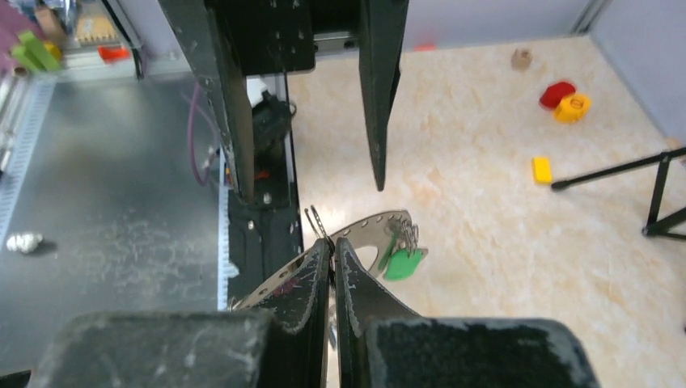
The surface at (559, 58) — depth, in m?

The z-distance from the camera to the surface at (559, 58) is 0.764 metres.

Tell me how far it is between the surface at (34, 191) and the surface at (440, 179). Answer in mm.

In the real scene, the surface at (34, 191) and the surface at (440, 179) are separated by 701 millimetres, point to point.

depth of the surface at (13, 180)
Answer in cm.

The estimated depth of the surface at (13, 180) from the camera is 60.2 centimetres.

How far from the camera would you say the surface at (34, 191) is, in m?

The distance from the camera to the surface at (34, 191) is 0.592 metres.

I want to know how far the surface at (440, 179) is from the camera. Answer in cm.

The estimated depth of the surface at (440, 179) from the camera is 61.6 centimetres.

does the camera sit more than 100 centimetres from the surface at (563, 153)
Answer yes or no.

No

